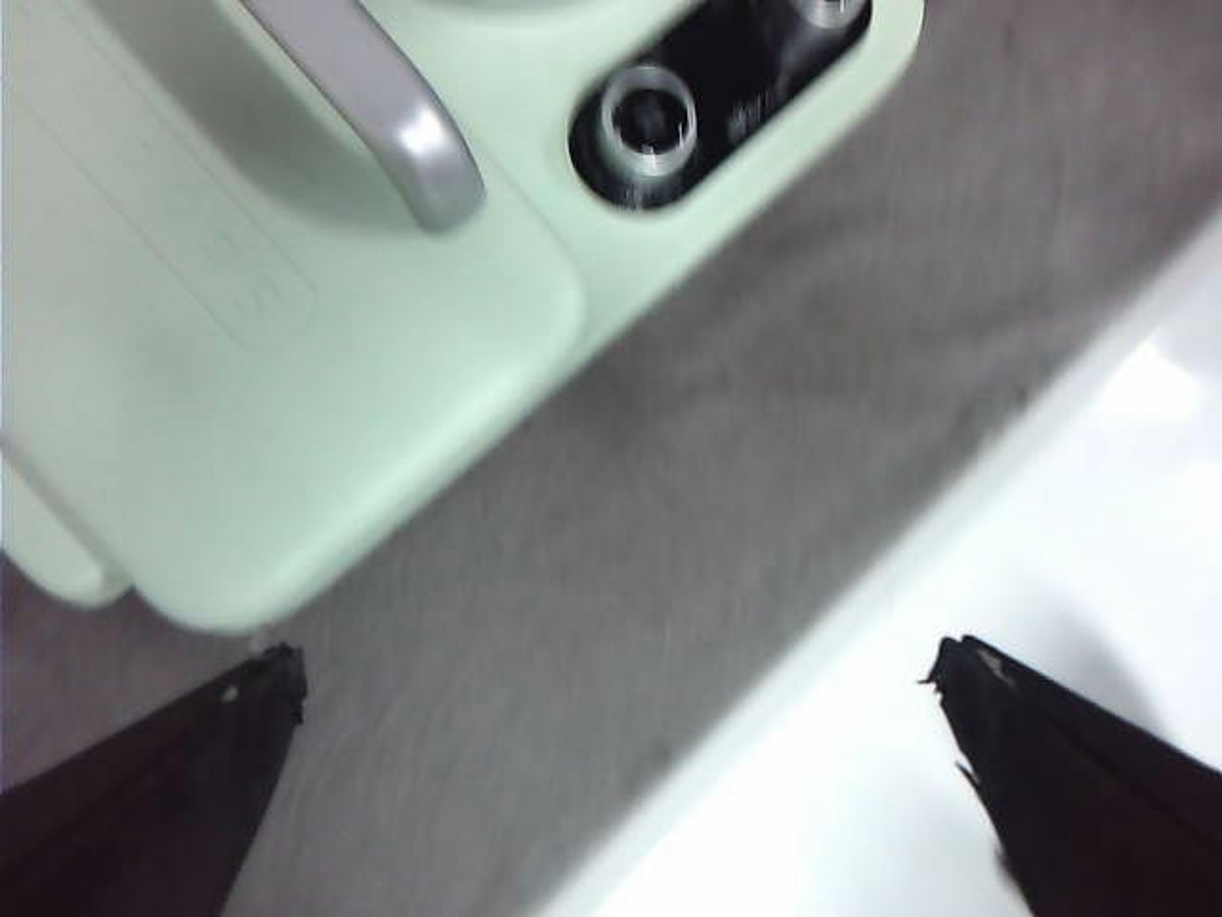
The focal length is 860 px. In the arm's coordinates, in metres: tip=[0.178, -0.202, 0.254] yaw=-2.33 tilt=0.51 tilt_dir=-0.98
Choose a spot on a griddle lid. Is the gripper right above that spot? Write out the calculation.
Griddle lid: pixel (251, 344)
Going straight down, the gripper lands at: (558, 611)
Offset right in the image ~ -0.095 m
Offset up in the image ~ 0.082 m
Image right, in the arm's axes = (cos(yaw), sin(yaw)) = (cos(-2.33), sin(-2.33)) = (-0.688, -0.725)
Image up, in the arm's axes = (-sin(yaw), cos(yaw)) = (0.725, -0.688)
Move = offset right * image right + offset up * image up = -0.095 * (-0.688, -0.725) + 0.082 * (0.725, -0.688) = (0.125, 0.012) m
Goal = tip + move = (0.178, -0.202) + (0.125, 0.012) = (0.303, -0.190) m
Length of the move = sqrt(0.125**2 + 0.012**2) = 0.126 m
Lined up (within 0.02 m)? 0.126 >= 0.02, so no
